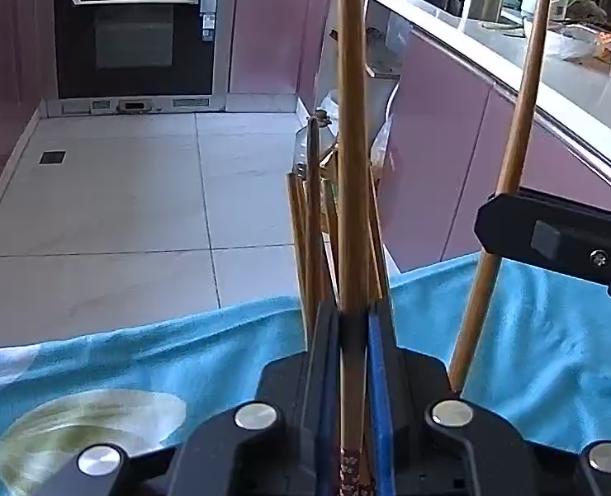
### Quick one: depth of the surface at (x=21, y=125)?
191.1 centimeters

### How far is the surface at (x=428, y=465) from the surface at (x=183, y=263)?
154.7 centimeters

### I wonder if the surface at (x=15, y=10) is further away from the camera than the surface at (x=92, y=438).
yes

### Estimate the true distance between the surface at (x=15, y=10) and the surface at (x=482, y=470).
218.3 centimeters

